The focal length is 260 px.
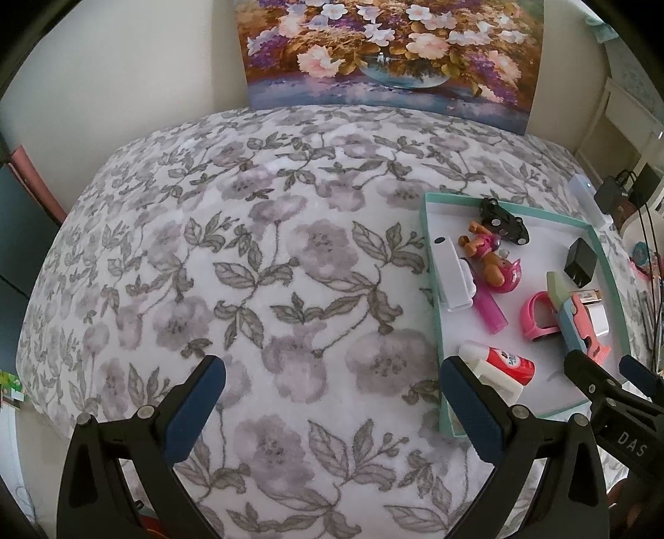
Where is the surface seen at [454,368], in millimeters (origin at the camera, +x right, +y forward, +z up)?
(52, 93, -35)

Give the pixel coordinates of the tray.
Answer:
(432,265)

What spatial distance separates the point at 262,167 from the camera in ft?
1.03

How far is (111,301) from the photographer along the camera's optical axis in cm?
24.3

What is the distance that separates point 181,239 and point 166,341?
0.427 feet

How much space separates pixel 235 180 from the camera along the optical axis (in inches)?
12.20

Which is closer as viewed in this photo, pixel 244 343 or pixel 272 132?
pixel 244 343

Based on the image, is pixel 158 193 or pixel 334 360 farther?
pixel 158 193

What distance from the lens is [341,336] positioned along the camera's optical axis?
0.21 metres

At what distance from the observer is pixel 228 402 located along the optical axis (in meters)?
0.19

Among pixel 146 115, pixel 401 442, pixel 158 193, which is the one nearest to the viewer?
pixel 401 442

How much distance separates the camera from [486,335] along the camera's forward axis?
198 mm

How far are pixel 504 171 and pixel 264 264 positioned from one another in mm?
378

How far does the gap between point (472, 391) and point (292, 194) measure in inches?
10.99

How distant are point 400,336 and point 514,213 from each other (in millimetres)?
211

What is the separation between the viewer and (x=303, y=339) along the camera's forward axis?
213mm

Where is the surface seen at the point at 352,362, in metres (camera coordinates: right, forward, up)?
(0.018, 0.202, -0.063)

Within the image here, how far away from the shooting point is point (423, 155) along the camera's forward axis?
1.044ft
